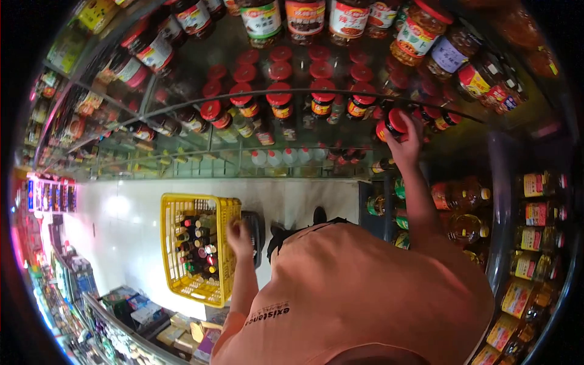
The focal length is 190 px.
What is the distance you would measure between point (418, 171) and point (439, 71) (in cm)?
25.1

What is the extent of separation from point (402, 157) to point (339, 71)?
277 mm

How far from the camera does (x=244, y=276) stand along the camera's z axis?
47.4 centimetres

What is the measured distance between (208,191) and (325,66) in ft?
4.940

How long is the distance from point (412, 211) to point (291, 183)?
1.199 m

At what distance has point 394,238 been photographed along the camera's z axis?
3.016 feet

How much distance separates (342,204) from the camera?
1528mm

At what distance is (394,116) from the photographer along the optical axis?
0.377 meters

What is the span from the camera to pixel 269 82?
46.5cm

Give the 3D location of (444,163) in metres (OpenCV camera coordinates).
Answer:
(0.532, -0.082, 0.530)

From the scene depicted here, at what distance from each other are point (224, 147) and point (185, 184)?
1.008 m

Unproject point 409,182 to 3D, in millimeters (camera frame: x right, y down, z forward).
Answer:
(269, -8, 398)

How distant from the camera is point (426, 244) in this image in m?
0.295

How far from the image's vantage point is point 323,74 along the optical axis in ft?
1.422

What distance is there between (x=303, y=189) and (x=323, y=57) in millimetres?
1184

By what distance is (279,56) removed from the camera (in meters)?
0.447

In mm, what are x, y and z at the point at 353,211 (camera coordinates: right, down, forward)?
(460, 214, 1523)

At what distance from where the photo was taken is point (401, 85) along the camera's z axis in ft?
1.530
